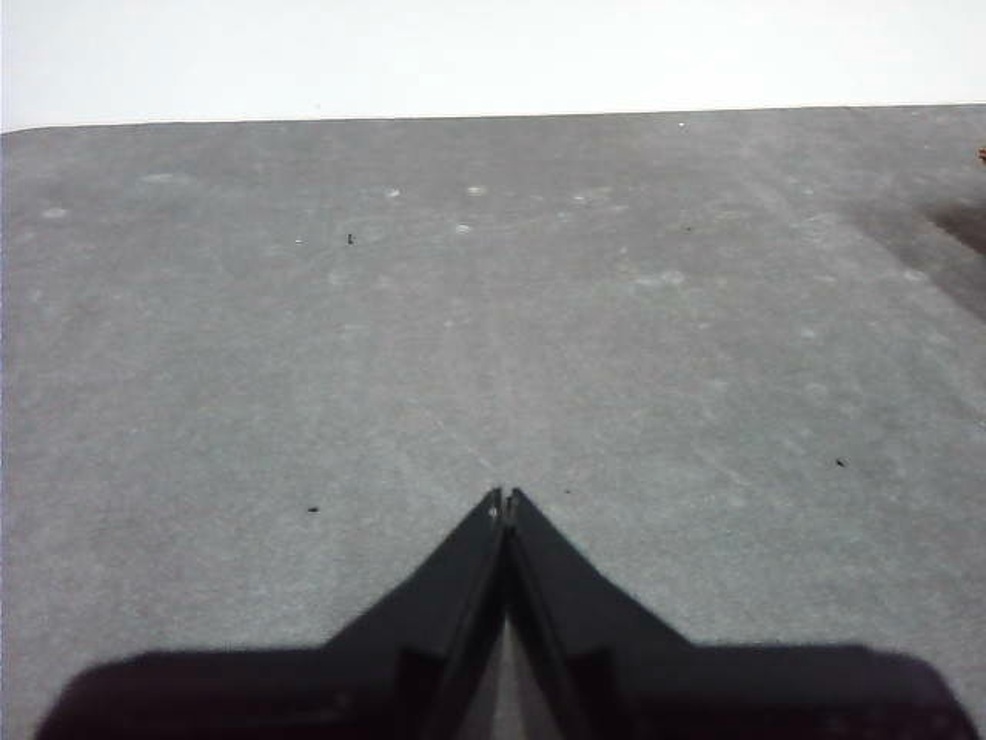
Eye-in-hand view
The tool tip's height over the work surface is 0.103 meters.
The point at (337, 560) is 0.000 meters above the work surface.
